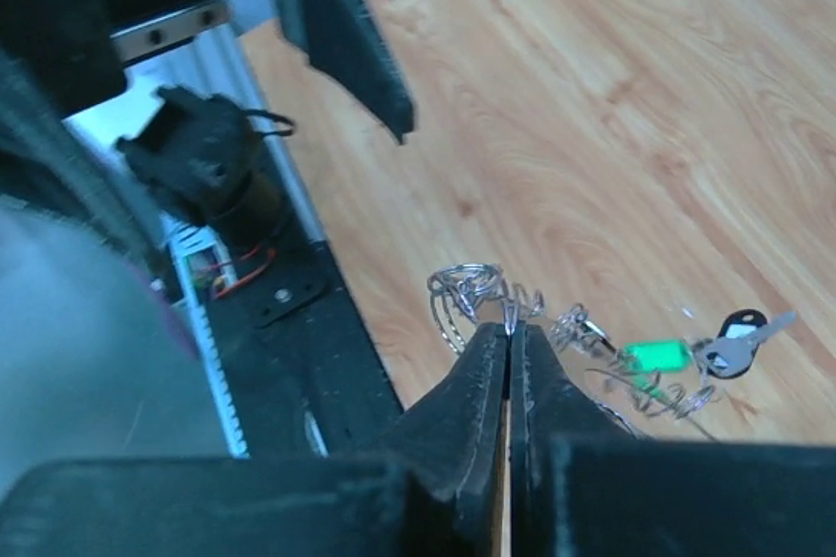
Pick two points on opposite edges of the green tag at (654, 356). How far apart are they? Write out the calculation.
Real size: about 4.4 cm
Endpoints: (627, 359), (691, 353)
Apparent size = sqrt((691 - 627)^2 + (359 - 353)^2) = 64 px
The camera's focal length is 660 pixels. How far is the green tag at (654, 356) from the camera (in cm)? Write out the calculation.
Depth = focal length * real size / apparent size = 660 * 4.4 / 64 = 45.4 cm
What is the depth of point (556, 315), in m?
0.488
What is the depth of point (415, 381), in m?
0.489
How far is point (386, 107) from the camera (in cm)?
21.7
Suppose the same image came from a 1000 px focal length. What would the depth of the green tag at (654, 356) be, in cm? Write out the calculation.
Depth = focal length * real size / apparent size = 1000 * 4.4 / 64 = 68.8 cm
